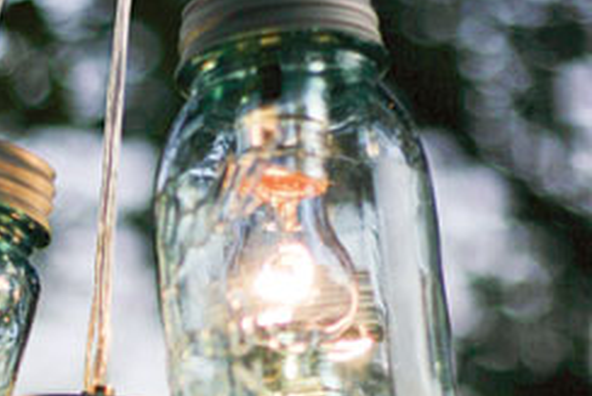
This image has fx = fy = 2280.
Need the light bulb at (x=285, y=236)'s length. 81mm
The light bulb at (x=285, y=236) is how far from the camera? 758mm
